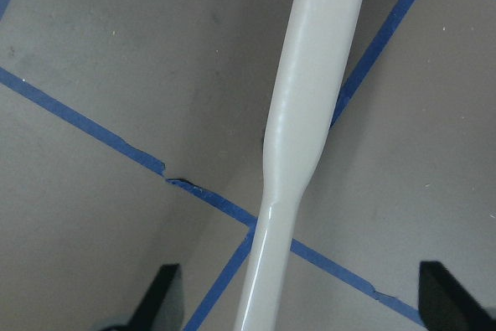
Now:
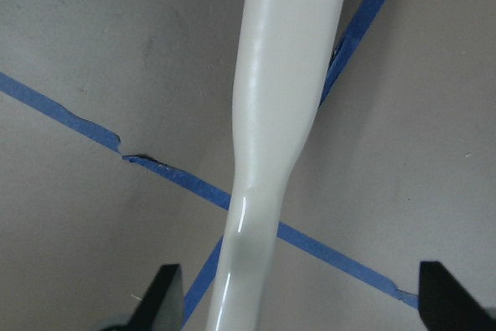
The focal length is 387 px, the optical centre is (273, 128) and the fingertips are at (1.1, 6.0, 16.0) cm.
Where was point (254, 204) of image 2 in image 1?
[277, 215]
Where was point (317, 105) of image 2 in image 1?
[325, 138]
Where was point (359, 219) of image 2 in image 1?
[347, 233]
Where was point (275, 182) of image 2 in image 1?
[293, 198]
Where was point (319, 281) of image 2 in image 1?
[314, 283]
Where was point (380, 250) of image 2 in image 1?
[362, 259]
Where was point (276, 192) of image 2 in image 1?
[294, 206]
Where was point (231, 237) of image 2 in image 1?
[260, 240]
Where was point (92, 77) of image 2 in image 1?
[148, 117]
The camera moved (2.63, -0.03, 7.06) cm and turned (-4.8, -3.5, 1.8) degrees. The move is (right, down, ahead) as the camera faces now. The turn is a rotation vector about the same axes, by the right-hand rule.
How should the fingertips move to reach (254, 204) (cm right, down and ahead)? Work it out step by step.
Match in image 1: (277, 215)
Lens distortion: small
With the camera's turn undone = (277, 215) rotated by (4.8, 3.5, -1.8) degrees = (303, 181)
Parallax in x = 303 − 254 = 49 px
Pixels from centre = 303 − 273 = 30 px
Depth = (focal length × move right − pixels from centre × move ahead) ÷ parallax = (387 × 2.63 − 30 × 7.06) ÷ 49 = (1017.81 − 211.8) ÷ 49 = 806.01 ÷ 49 = 16.4 cm
Right of the camera = (x − centre x) × depth ÷ focal length = (254 − 273) × 16.4 ÷ 387 = -0.8 cm
Down from the camera = (y − centre y) × depth ÷ focal length = (204 − 128) × 16.4 ÷ 387 = 3.2 cm
From the fingertips = (right, down, depth) − fingertips = (-0.8, 3.2, 16.4) − (1.1, 6.0, 16.0) = (-1.9, -2.8, 0.4) cm
Between the fingers? no
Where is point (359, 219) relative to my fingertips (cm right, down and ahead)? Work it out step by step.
Match in image 1: (347, 233)
Lens distortion: small
With the camera's turn undone = (347, 233) rotated by (4.8, 3.5, -1.8) degrees = (373, 197)
Parallax in y = 197 − 219 = -22 px
Pixels from centre = 197 − 128 = 69 px
Depth = (focal length × move down − pixels from centre × move ahead) ÷ parallax = (387 × (-0.03) − 69 × 7.06) ÷ (-22) = (-11.61 − 487.14) ÷ (-22) = -498.75 ÷ (-22) = 22.7 cm
Right of the camera = (x − centre x) × depth ÷ focal length = (359 − 273) × 22.7 ÷ 387 = 5.0 cm
Down from the camera = (y − centre y) × depth ÷ focal length = (219 − 128) × 22.7 ÷ 387 = 5.3 cm
From the fingertips = (right, down, depth) − fingertips = (5.0, 5.3, 22.7) − (1.1, 6.0, 16.0) = (3.9, -0.7, 6.7) cm
Between the fingers? no
